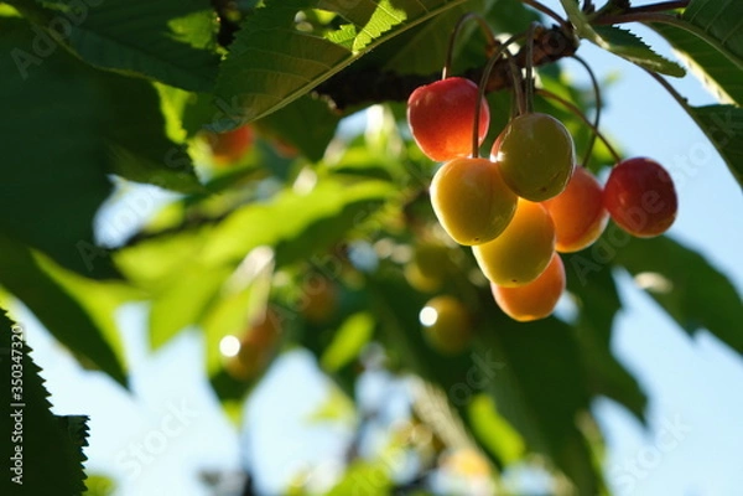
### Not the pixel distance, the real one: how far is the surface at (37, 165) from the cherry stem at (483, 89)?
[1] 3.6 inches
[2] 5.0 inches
2

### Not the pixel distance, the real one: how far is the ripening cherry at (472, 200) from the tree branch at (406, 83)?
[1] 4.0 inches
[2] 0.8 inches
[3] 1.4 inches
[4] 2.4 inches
1

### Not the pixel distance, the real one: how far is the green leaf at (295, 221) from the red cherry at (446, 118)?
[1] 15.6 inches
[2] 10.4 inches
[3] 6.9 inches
2

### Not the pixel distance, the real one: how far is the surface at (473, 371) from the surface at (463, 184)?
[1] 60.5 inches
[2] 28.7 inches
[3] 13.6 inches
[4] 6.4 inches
3

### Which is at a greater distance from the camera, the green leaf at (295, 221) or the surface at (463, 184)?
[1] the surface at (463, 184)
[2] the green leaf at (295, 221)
2

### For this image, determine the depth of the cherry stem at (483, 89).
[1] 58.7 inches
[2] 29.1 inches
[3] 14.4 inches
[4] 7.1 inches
3

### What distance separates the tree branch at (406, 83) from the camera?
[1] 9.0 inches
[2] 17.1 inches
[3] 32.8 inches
2

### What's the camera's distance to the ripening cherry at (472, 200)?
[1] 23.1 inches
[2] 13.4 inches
2

